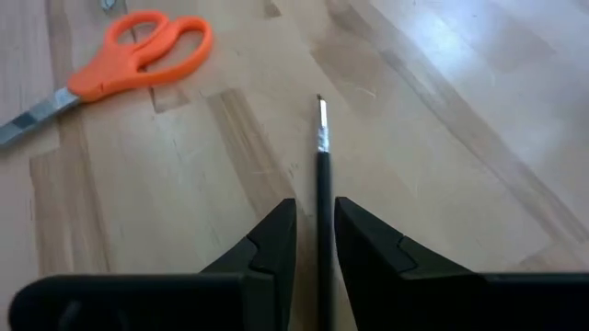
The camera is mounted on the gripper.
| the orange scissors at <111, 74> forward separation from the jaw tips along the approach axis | 57 millimeters. |
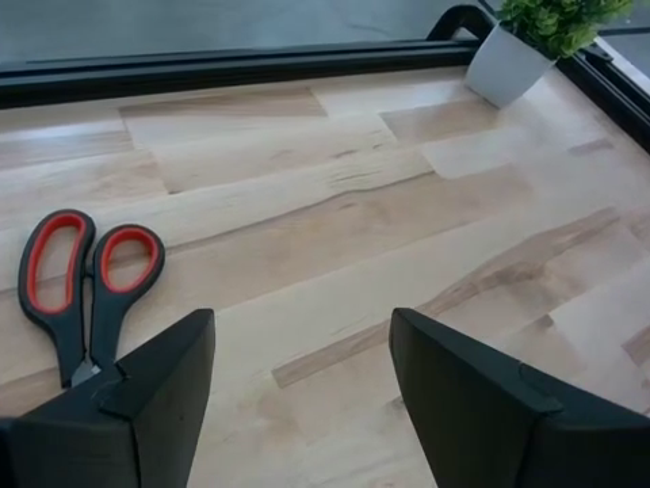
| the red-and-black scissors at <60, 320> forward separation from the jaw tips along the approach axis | 98 millimeters. |
